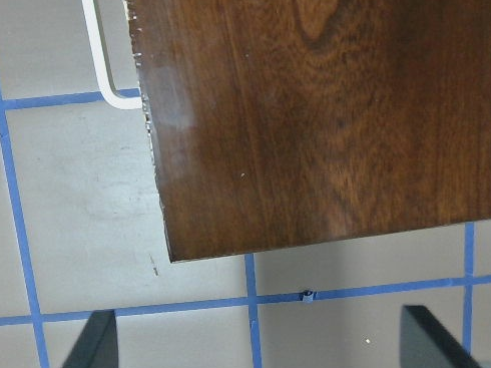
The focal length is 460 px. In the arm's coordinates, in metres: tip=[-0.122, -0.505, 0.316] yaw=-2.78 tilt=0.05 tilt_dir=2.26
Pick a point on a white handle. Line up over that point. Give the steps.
White handle: at (90, 9)
Where the gripper would land: (238, 218)
Offset right in the image ≈ -0.091 m
Offset up in the image ≈ 0.127 m
Image right, in the arm's axes = (cos(yaw), sin(yaw)) = (cos(-2.78), sin(-2.78)) = (-0.935, -0.354)
Image up, in the arm's axes = (-sin(yaw), cos(yaw)) = (0.354, -0.935)
Move = offset right × image right + offset up × image up = -0.091 × (-0.935, -0.354) + 0.127 × (0.354, -0.935) = (0.130, -0.087) m
New position = tip + move = (-0.122, -0.505) + (0.130, -0.087) = (0.008, -0.592) m
Length of the move = √(0.130² + (-0.087)²) = 0.156 m
Lined up already (within 0.02 m)? 0.156 ≥ 0.02, so no
